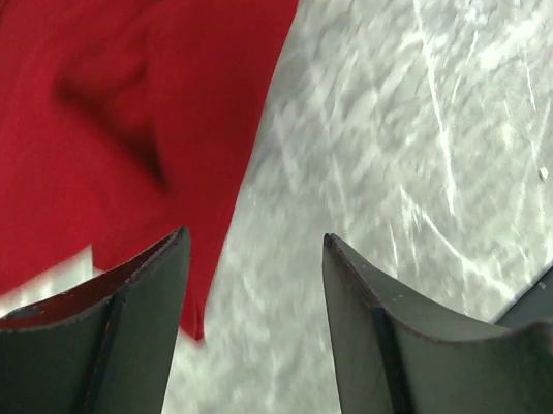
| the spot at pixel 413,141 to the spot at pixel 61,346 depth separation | 19.9 cm. |
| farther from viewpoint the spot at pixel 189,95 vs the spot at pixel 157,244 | The spot at pixel 189,95. |
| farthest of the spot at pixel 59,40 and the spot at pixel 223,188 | The spot at pixel 223,188. |
